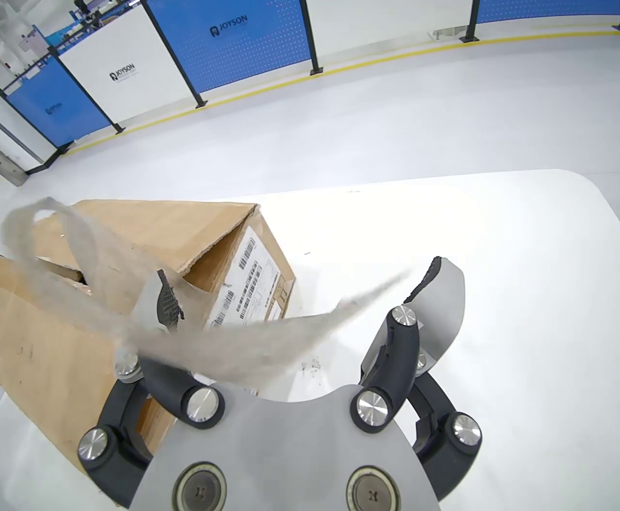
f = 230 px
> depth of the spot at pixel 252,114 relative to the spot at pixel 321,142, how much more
1.9 feet.
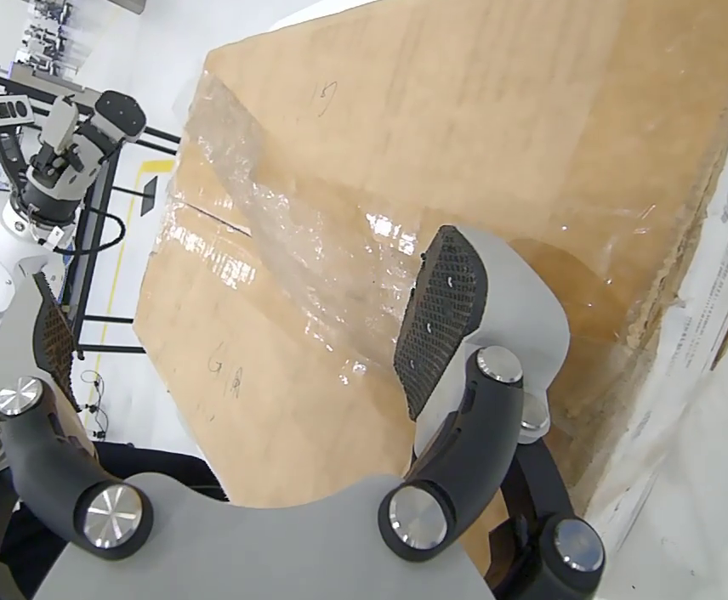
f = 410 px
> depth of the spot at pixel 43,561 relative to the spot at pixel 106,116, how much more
1.0 feet.
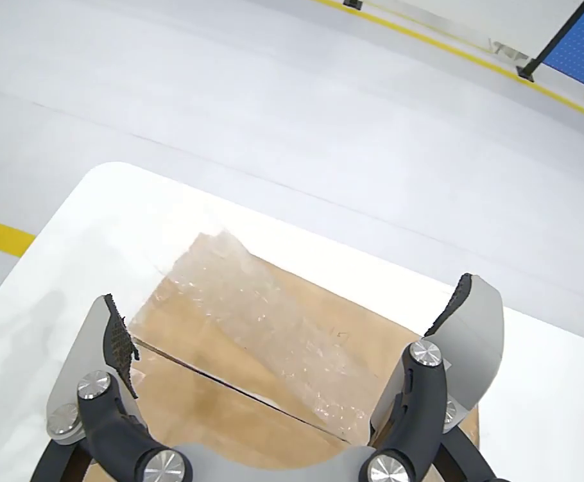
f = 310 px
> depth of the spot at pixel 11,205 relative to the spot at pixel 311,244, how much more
2.1 feet.
